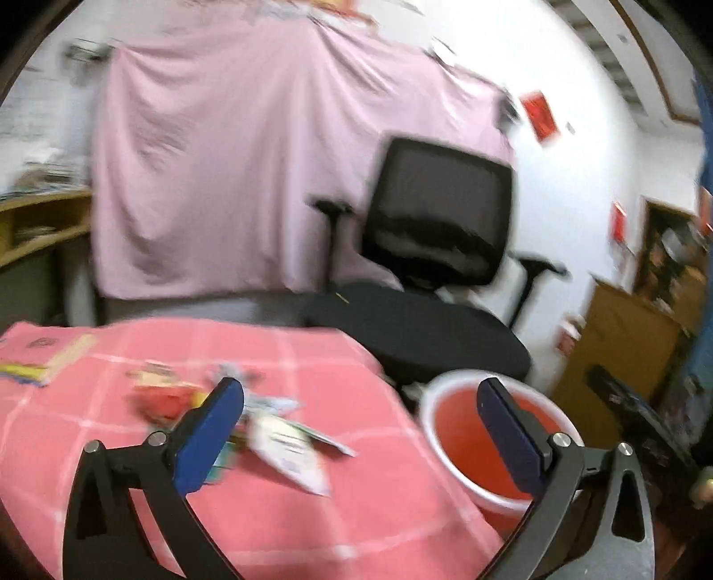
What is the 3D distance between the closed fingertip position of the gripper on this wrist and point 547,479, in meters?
0.098

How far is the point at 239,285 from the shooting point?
38.47 inches

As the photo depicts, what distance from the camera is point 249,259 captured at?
37.46 inches

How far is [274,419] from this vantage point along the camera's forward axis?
0.649 ft

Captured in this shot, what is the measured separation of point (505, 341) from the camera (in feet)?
1.812

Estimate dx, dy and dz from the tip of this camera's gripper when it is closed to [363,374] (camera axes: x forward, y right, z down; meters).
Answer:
(0.183, 0.007, 0.052)

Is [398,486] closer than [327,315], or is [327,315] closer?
[398,486]

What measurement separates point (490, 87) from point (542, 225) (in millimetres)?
903

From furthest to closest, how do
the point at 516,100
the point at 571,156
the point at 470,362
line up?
1. the point at 571,156
2. the point at 516,100
3. the point at 470,362

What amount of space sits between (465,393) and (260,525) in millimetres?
377

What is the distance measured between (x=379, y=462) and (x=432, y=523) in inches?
2.79

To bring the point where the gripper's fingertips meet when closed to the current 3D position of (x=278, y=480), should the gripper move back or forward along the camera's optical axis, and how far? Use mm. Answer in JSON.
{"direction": "forward", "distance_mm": 30}

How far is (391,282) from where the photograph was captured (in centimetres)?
111.9

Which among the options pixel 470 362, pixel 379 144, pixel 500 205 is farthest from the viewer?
pixel 379 144

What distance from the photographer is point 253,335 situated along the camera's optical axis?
34.3 centimetres

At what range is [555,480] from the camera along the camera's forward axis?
44 millimetres

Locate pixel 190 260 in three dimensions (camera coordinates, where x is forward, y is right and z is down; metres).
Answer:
(0.879, -0.625, -0.150)

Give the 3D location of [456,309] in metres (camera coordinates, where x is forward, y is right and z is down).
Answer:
(0.705, 0.265, 0.022)

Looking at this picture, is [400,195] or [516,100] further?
[516,100]

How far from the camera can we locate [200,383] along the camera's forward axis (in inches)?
9.26

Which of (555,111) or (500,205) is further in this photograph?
(555,111)

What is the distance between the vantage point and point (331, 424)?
232 millimetres

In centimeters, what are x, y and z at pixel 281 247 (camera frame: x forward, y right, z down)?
(93.7, -27.3, -18.9)

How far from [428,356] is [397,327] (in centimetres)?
9.7

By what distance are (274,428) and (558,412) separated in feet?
1.479

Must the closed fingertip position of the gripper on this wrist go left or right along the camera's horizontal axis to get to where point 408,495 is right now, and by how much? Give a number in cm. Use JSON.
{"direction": "right", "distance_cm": 4.0}

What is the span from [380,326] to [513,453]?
1.540 ft
